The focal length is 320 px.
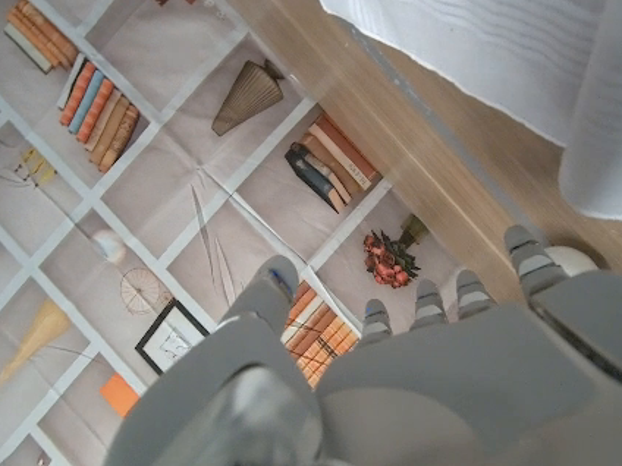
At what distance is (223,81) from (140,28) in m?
0.152

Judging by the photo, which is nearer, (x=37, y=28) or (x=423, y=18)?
(x=423, y=18)

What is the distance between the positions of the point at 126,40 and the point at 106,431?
0.555m

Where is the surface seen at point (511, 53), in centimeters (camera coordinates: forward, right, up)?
(14.6, 9.5, 7.8)

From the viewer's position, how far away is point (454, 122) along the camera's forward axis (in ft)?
0.761

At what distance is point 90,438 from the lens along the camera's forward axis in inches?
21.12

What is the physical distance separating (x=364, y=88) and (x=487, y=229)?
183 millimetres

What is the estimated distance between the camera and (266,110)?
525 millimetres

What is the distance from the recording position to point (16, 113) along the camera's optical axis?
1.950 ft

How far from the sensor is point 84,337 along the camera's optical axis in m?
0.549

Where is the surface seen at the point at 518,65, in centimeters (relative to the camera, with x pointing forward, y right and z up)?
(14.6, 9.9, 7.3)

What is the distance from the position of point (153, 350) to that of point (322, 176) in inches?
14.02

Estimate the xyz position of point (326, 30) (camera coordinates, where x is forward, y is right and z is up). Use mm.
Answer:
(319, 18, 177)

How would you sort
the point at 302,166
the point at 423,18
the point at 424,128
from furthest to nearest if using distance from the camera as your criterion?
1. the point at 302,166
2. the point at 424,128
3. the point at 423,18

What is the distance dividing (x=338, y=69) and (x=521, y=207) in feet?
0.770

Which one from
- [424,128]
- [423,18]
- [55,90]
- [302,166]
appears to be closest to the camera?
[423,18]

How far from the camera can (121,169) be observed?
0.555m

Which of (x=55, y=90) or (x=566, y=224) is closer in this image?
(x=566, y=224)

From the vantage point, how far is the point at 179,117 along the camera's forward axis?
54.3cm

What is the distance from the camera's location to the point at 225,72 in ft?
1.755

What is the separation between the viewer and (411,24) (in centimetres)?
19.8

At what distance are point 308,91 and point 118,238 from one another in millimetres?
360

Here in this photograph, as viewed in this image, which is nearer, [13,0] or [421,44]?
[421,44]
